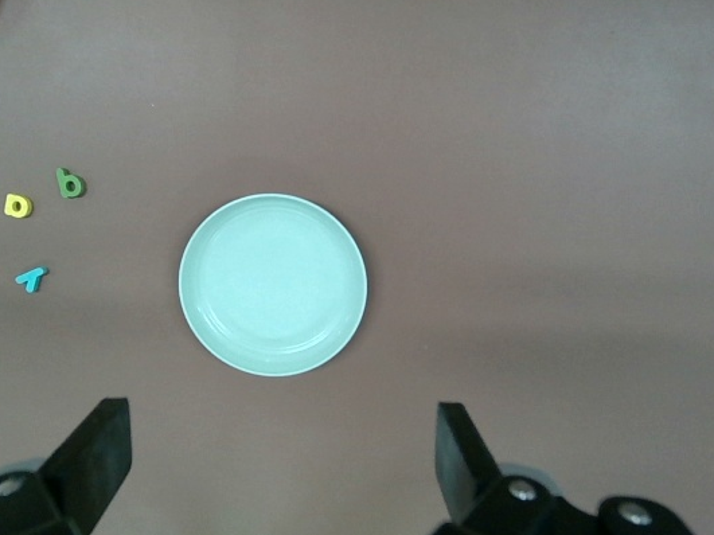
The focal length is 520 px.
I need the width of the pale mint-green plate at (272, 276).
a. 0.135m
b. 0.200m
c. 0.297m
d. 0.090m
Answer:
b. 0.200m
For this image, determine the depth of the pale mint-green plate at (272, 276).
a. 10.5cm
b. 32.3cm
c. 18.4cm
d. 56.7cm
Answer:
d. 56.7cm
